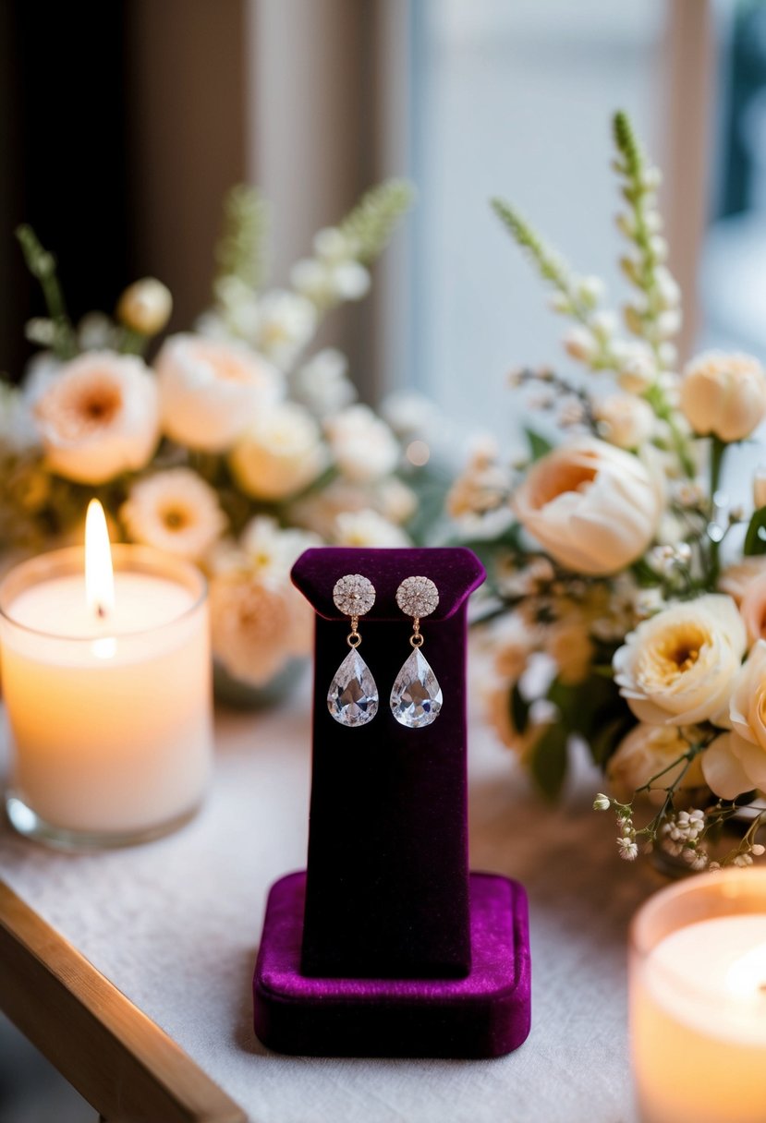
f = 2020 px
Prompt: Roughly how far is the crystal drop earring at <353, 669> from the magenta velvet base at <399, 1002> in the actual scene in cm? Digits only.
Response: 7.9

Prompt: how far between the teardrop crystal at <416, 693> and the point at <641, 56>
Give it in cm. Digits only.
Response: 30.3

Prompt: What depth would a depth sensor at the camera report for the magenta velvet base in cm? Digits only.
Response: 46.9

Prompt: Range to the teardrop crystal at <416, 693> in cm? Digits only.
Response: 46.2

Prompt: Measure the point at <295, 805> to the dark purple velvet stand at <394, 853>, straight line. Give it in cm. Digits only.
Response: 11.5

